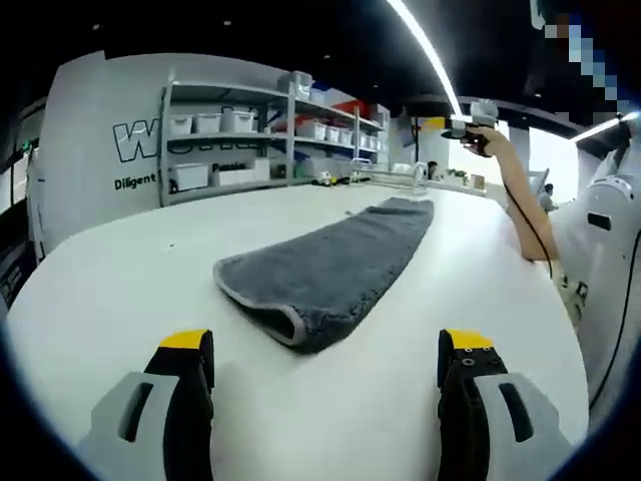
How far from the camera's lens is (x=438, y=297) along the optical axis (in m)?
0.200

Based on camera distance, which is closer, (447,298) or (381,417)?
(381,417)

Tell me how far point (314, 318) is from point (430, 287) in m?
0.151

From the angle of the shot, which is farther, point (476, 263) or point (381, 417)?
point (476, 263)

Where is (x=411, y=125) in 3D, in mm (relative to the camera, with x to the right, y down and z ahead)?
(831, -1086, 1702)

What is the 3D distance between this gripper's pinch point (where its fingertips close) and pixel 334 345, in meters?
0.038

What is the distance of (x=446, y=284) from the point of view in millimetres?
225

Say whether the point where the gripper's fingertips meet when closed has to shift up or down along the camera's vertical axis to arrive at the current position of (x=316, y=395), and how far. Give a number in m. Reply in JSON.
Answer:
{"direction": "down", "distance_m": 0.044}

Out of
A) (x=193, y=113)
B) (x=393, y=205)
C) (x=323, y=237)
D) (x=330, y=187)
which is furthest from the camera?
(x=193, y=113)

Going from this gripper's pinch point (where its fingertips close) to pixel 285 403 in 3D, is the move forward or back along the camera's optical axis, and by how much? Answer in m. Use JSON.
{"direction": "back", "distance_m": 0.028}

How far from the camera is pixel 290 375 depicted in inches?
4.66

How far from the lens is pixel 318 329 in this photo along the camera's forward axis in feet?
0.465

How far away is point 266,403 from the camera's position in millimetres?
95

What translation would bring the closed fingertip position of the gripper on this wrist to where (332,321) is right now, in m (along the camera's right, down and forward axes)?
(0.008, 0.010, 0.026)

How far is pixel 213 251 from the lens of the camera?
1.023 ft

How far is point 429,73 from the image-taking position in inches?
105.63

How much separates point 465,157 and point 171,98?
625.3cm

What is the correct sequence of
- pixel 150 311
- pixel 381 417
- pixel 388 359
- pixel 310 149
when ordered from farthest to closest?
pixel 310 149 > pixel 150 311 > pixel 388 359 > pixel 381 417

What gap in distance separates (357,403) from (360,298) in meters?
0.098

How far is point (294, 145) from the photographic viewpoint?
325.7 cm

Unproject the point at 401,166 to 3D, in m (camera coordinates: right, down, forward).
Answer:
(0.428, -0.404, 1.082)

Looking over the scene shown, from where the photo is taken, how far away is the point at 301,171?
305.0 centimetres

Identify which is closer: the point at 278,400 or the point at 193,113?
the point at 278,400

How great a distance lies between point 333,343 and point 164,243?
0.385 meters

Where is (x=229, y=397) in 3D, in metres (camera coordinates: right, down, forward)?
(-0.058, 0.097, 0.094)

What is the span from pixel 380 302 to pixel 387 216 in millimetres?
325

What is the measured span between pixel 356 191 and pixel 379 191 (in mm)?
136
